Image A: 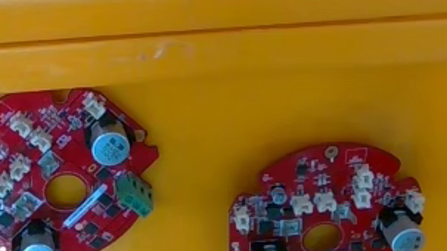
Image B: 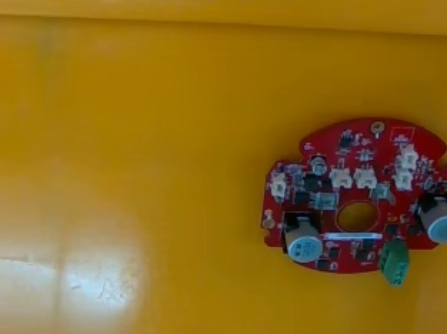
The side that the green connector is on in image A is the left.
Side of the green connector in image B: right.
